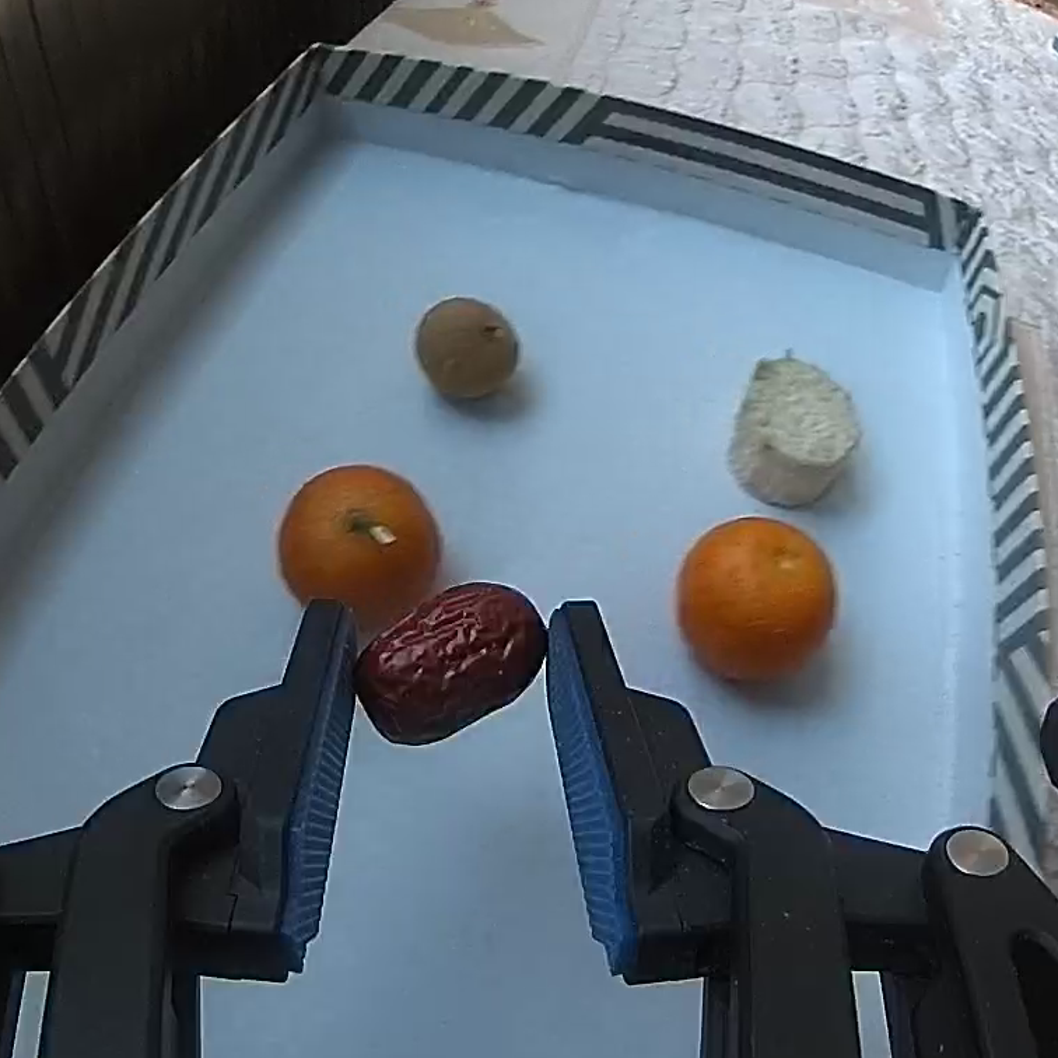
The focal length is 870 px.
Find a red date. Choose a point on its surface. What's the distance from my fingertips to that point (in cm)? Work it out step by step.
Where the fingertips would meet: at (443, 651), depth ≈ 13.1 cm
Red date: at (461, 657), depth ≈ 11.3 cm
Ahead = object depth - fingertip depth = 11.3 - 13.1 = -1.8 cm
Right of the fingertips ≈ 0.2 cm
Down from the fingertips ≈ -0.4 cm
Total distance = √(ahead² + right² + down²) = √((-1.8)² + 0.2² + (-0.4)²) = 1.9 cm
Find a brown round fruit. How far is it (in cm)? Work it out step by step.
Pixel: (469, 347)
Edge pixels: (438, 302), (494, 393)
Apparent size = √((494 - 438)² + (393 - 302)²) = 107 px
Physical size ≈ 2.5 cm
Distance from the camera = focal length · physical size / apparent size = 870 · 2.5 / 107 = 20.3 cm
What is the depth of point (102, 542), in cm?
18.8
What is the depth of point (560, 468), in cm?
20.5
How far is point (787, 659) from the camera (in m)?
0.156
